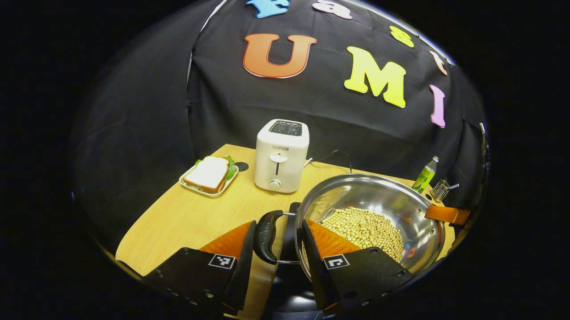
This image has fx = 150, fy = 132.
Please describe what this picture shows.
A fisheye view shows a gripper at a wooden table holding a white toaster, a sandwich on a plate and a steel pan of small beige pieces, with colorful letters on a black curtain behind.
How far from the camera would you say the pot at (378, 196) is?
22 cm
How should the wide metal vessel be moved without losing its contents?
It should be gripped firmly by its handle and kept level while it is moved slowly.
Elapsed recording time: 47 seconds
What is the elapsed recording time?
The elapsed recording time is 47 seconds.
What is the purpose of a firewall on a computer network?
A firewall monitors network traffic and blocks connections that are not permitted.
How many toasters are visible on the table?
One toaster
